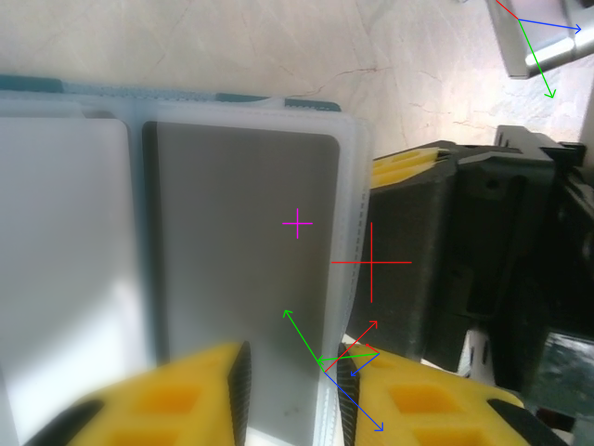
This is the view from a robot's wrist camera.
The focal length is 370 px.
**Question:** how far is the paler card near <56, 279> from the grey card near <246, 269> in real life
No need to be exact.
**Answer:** 5 centimetres

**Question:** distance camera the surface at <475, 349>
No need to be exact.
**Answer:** 10 centimetres

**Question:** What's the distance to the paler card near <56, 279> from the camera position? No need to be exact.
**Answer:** 10 centimetres

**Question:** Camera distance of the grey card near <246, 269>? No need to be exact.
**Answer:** 9 centimetres

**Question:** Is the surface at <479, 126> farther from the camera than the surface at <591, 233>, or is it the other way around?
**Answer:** the surface at <479, 126>

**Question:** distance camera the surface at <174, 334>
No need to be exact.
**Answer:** 11 centimetres

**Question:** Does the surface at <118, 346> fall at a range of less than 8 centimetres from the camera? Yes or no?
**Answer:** no

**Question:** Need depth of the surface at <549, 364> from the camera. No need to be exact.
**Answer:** 7 centimetres

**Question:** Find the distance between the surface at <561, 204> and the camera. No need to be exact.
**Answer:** 9 centimetres

